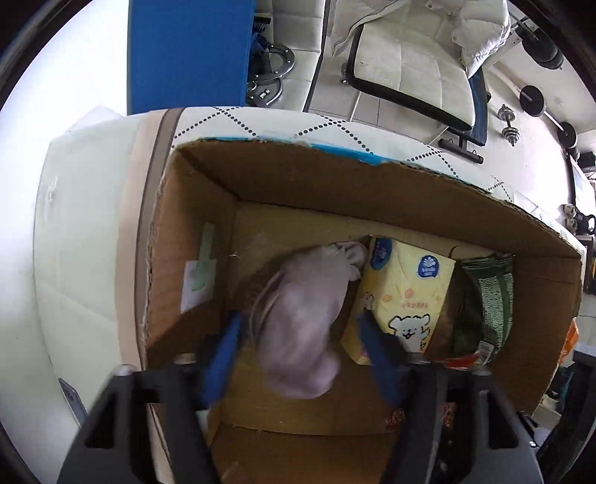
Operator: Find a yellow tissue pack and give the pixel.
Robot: (402, 294)
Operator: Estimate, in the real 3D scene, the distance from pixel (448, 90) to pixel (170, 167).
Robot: Best guess: 79.7cm.
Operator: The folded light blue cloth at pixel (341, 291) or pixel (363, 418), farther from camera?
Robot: No folded light blue cloth in view, so I can't say.
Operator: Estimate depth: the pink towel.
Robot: That's 14.5cm.
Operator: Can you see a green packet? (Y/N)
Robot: Y.
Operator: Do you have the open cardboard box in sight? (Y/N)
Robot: Y.
